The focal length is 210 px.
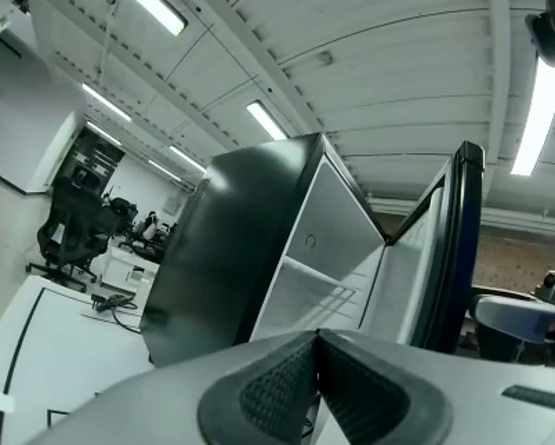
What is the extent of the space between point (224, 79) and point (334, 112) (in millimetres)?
1444

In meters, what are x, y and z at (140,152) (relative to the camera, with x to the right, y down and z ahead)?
(-3.488, -1.739, 4.810)

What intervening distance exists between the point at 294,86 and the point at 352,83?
647 millimetres

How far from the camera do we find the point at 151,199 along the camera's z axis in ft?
17.059

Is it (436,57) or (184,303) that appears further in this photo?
(436,57)

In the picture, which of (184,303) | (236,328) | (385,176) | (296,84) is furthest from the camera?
(385,176)

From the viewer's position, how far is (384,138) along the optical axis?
216.0 cm

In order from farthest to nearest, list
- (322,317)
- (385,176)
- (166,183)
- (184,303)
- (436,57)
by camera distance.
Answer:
(166,183) > (385,176) > (436,57) > (322,317) > (184,303)

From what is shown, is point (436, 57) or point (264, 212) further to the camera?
point (436, 57)

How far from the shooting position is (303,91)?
6.811 ft

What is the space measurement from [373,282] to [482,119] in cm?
205.8

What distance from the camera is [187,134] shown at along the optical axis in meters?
4.028

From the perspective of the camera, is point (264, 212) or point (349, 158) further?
point (349, 158)

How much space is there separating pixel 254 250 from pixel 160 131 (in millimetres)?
5259

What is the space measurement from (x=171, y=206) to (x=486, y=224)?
6.341 m

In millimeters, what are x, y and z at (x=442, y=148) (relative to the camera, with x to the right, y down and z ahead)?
(1787, -851, 1801)

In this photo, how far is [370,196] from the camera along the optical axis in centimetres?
285.9

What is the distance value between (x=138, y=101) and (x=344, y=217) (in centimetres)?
470.5

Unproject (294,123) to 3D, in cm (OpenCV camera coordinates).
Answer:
(20.0, -130.7, 261.5)

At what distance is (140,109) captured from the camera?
12.188 feet

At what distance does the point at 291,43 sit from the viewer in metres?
1.577

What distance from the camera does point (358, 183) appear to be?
3.285m

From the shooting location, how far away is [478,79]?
3.232 feet
